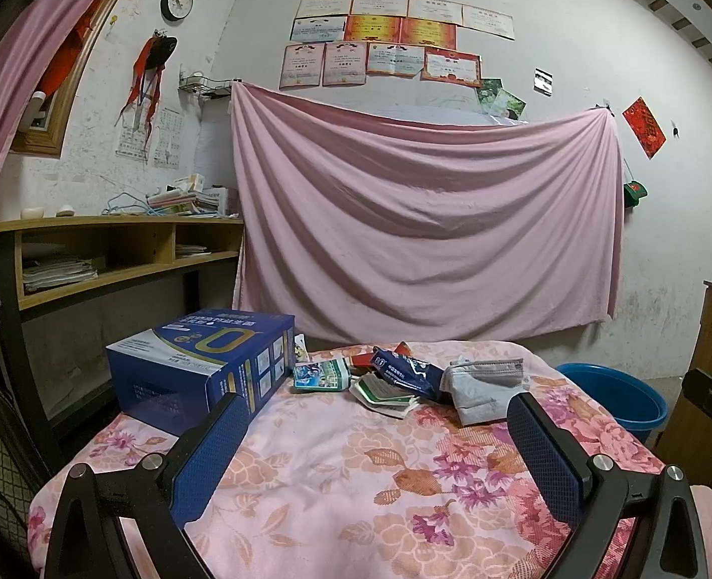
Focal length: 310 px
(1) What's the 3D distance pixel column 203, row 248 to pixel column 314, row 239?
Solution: 43.3 centimeters.
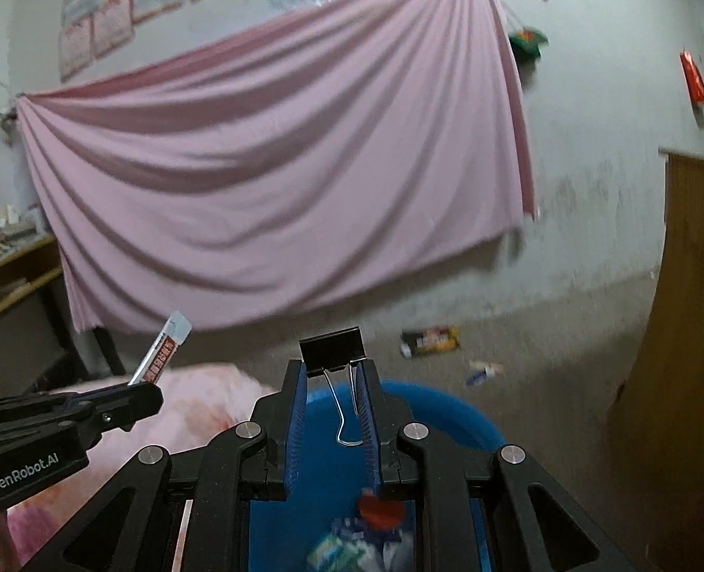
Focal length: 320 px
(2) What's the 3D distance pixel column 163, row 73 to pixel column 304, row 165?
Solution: 59.4 centimeters.
